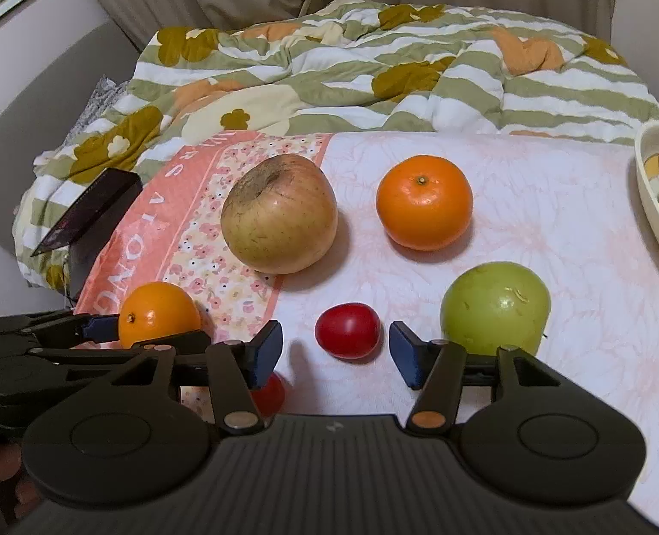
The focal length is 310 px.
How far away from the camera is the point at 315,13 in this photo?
0.88 metres

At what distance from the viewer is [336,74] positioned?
63.0cm

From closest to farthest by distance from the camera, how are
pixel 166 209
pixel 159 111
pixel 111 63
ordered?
pixel 166 209, pixel 159 111, pixel 111 63

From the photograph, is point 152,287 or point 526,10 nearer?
point 152,287

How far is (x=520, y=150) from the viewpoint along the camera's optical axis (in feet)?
0.69

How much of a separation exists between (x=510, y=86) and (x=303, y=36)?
0.59 m

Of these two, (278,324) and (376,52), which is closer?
(278,324)

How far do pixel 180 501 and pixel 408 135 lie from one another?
27.2 centimetres

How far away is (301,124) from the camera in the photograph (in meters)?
0.58

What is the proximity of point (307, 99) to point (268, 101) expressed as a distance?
3.33 inches

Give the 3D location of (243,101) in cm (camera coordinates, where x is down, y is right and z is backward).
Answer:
(-36.4, -19.2, -62.1)

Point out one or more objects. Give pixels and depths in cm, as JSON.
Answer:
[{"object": "red tomato", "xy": [348, 330], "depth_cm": 15.8}, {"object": "green apple", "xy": [495, 308], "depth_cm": 12.1}]

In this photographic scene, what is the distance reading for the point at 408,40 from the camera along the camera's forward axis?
658mm

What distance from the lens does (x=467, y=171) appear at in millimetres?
212

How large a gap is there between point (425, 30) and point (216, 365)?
0.98 meters

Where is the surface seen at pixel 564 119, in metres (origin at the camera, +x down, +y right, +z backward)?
(-0.277, 0.448, -0.436)

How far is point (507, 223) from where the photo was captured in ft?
0.61

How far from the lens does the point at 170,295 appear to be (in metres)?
0.18
